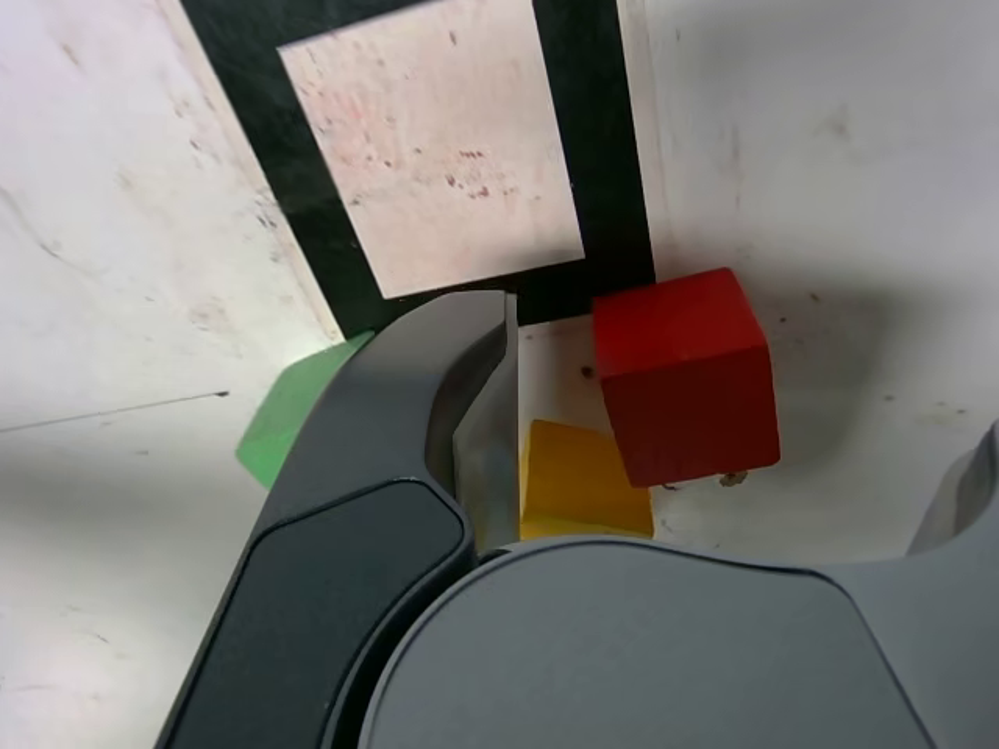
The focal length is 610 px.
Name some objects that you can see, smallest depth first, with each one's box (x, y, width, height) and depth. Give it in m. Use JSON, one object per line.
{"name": "red cube", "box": [593, 268, 187, 219], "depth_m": 0.134}
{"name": "green block", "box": [236, 332, 137, 156], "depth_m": 0.174}
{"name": "yellow block", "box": [521, 421, 133, 119], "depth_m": 0.187}

